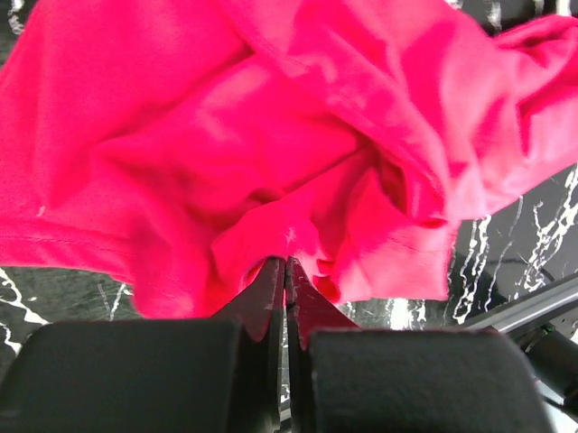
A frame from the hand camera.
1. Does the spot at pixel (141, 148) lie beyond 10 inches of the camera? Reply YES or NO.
NO
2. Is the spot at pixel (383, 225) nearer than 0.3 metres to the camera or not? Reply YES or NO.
YES
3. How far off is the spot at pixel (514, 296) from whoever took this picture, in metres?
around 0.394 metres
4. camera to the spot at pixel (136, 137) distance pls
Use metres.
around 0.152 metres
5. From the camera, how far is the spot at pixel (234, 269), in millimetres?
around 162 millimetres
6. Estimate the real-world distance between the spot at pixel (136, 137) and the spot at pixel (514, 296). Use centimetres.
around 41.9 centimetres
